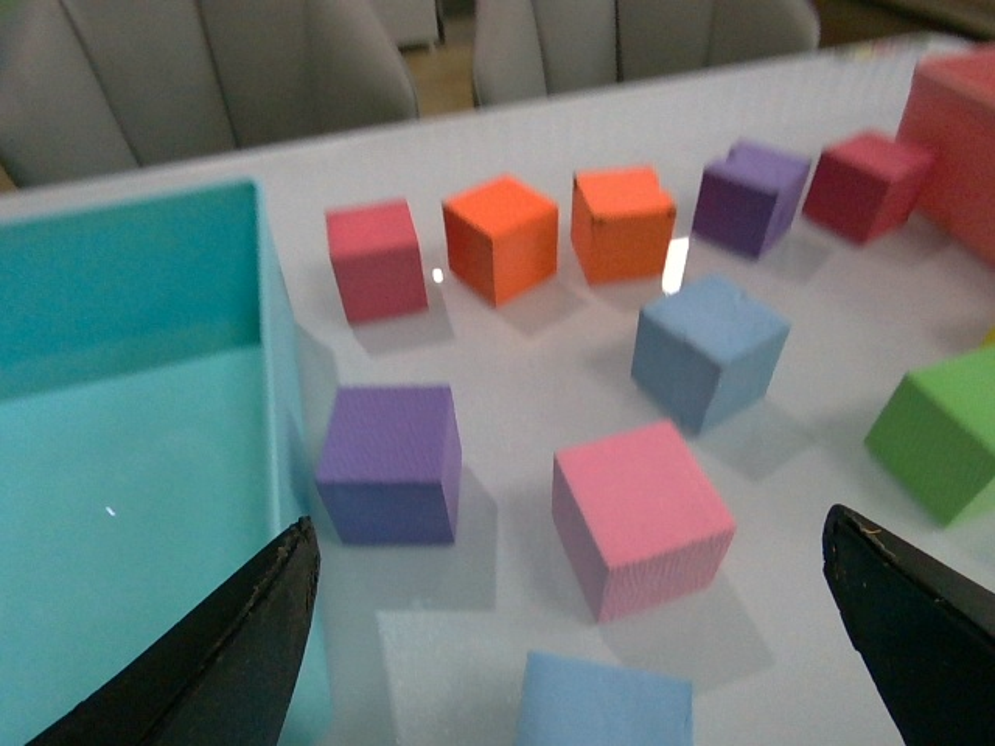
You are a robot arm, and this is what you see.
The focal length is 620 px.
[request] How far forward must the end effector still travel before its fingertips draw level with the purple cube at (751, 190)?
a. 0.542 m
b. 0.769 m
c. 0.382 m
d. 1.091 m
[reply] c.
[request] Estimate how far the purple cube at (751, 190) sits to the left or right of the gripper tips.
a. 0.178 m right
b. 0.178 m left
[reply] a.
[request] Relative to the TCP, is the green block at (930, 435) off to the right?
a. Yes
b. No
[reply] a.
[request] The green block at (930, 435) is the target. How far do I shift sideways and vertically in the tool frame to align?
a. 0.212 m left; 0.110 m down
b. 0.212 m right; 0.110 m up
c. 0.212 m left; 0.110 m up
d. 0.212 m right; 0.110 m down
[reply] d.
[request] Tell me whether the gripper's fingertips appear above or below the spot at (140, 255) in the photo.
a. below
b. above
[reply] a.
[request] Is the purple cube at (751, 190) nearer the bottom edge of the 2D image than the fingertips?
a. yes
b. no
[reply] b.
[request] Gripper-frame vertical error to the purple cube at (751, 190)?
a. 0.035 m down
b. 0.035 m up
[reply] a.
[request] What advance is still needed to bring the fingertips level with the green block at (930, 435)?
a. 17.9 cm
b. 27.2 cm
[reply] a.
